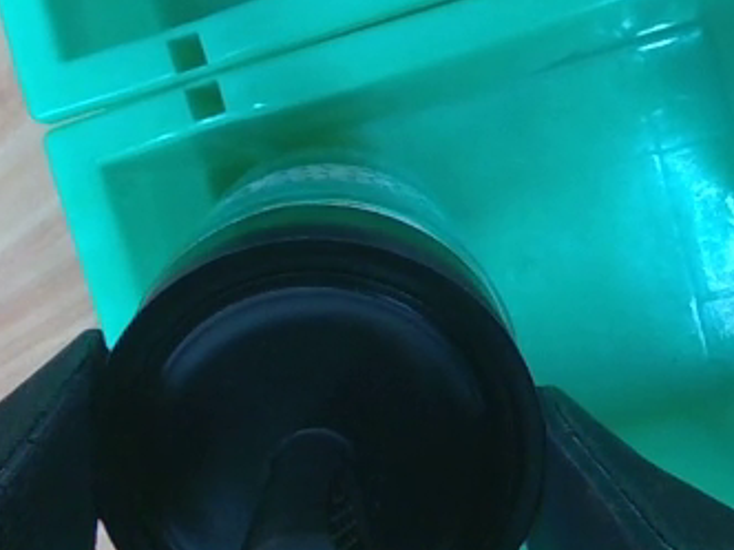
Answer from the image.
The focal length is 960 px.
Compared with the point at (361, 546), the point at (664, 445) is farther from the lens by 14.4 cm.
Compared with the point at (96, 405), the point at (562, 277) is farther from the lens by 13.9 cm.
Compared with the point at (100, 301), the point at (558, 151) is farther from the lens by 6.4 cm.
The distance between the camera and the point at (80, 288) comes out to 27.5 cm.
